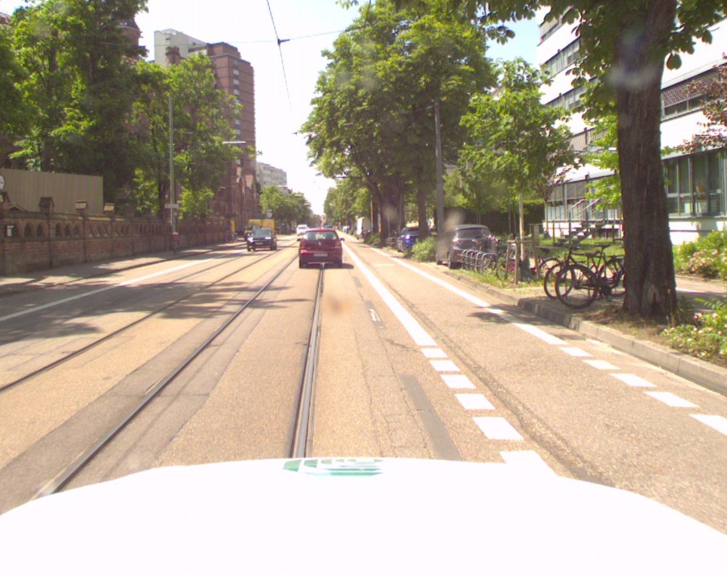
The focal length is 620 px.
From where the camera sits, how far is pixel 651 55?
820 cm

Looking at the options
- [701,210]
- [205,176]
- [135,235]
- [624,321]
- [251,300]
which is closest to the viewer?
[624,321]

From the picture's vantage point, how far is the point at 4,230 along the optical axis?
20.5 m

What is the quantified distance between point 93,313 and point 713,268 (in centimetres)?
1367

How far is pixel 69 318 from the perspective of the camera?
37.4 feet

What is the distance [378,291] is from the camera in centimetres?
1442

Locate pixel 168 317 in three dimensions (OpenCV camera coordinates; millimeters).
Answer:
(-3512, 513, 10884)

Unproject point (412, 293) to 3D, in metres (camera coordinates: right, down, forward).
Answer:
(1.02, 0.10, 13.90)

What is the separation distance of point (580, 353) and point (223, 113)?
4710 cm

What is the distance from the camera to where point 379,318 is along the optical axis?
1045cm

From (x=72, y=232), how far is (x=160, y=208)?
23098 mm

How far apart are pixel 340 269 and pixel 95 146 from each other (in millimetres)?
20871

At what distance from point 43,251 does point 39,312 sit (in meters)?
13.0

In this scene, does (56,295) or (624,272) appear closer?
(624,272)

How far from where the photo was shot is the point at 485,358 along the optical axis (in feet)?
24.1

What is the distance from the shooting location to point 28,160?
150 ft

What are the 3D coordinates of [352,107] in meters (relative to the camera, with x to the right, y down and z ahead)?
(-0.60, -8.54, 28.91)

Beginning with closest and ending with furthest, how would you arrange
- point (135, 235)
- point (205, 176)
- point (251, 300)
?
point (251, 300), point (135, 235), point (205, 176)

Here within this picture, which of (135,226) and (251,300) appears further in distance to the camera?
(135,226)

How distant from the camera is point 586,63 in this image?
965 centimetres

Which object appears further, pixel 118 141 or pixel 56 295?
pixel 118 141

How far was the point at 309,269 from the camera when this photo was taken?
22.1 meters

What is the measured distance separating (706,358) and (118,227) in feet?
101
